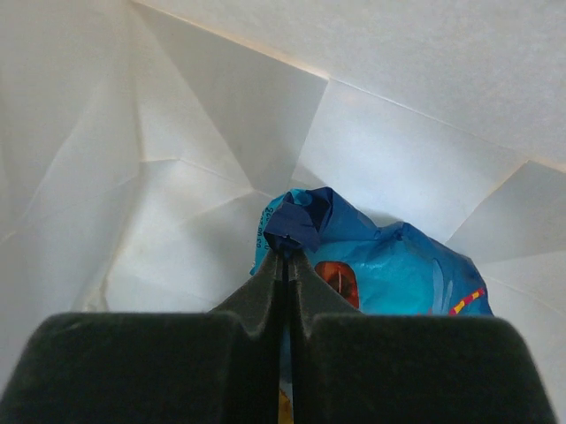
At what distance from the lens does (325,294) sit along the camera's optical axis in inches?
3.62

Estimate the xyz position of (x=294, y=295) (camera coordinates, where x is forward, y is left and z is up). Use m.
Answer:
(0.092, -0.002, -0.021)

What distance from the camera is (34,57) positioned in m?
0.229

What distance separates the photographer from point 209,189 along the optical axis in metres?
0.225

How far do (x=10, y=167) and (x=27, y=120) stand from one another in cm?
3.4

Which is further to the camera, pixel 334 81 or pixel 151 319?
pixel 334 81

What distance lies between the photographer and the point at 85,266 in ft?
0.669

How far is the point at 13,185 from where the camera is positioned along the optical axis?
0.684 feet

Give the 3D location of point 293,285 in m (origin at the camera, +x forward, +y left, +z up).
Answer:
(0.099, -0.001, -0.020)

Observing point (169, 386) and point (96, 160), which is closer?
point (169, 386)

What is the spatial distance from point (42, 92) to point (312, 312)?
24.8 centimetres

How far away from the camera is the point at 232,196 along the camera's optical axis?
226 millimetres

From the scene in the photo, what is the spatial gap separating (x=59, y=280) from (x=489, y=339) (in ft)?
0.743

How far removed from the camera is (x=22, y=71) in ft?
0.747

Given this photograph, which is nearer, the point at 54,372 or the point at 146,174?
the point at 54,372

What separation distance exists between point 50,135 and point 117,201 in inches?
2.47

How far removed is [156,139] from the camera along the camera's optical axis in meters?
0.231
